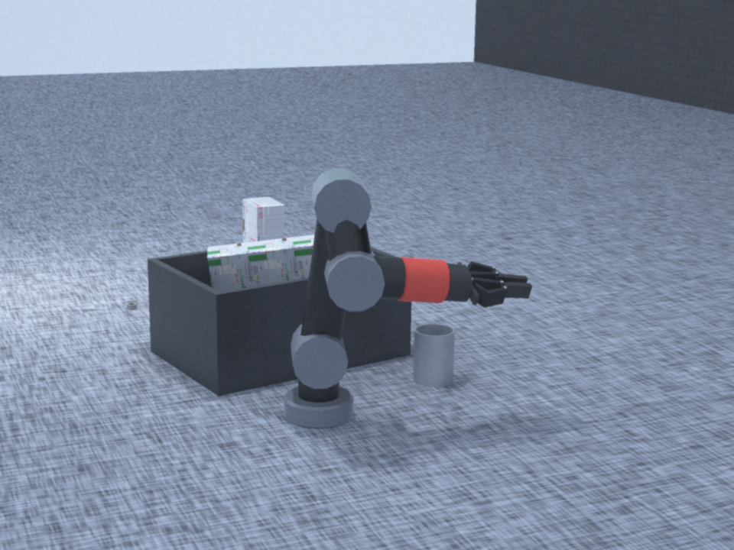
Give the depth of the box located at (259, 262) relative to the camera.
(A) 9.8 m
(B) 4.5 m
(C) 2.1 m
C
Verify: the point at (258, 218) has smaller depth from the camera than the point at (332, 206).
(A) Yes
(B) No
B
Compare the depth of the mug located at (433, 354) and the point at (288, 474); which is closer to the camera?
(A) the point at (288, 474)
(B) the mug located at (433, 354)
A
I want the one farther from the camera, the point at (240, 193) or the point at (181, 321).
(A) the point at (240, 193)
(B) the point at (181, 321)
A
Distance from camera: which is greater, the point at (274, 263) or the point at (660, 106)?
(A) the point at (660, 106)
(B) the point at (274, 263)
A
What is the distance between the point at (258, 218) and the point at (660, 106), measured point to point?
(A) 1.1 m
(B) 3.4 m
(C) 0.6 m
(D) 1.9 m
B
